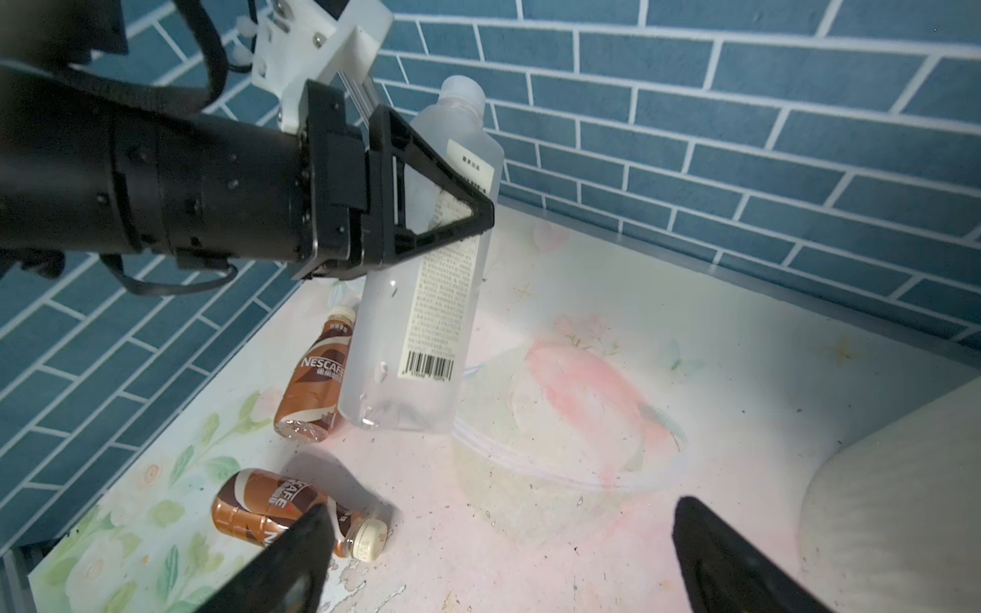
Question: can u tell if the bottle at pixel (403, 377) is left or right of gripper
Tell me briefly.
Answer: Should be left.

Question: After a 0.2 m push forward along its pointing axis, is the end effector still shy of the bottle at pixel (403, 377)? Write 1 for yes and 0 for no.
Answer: 0

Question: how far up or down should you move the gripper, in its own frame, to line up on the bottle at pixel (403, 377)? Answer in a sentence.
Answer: It's 0.023 m down.

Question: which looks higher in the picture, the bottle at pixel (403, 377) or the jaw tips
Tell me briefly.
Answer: The bottle at pixel (403, 377) is higher in the picture.

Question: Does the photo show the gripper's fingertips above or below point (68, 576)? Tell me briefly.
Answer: In the photo, the gripper's fingertips are above point (68, 576).

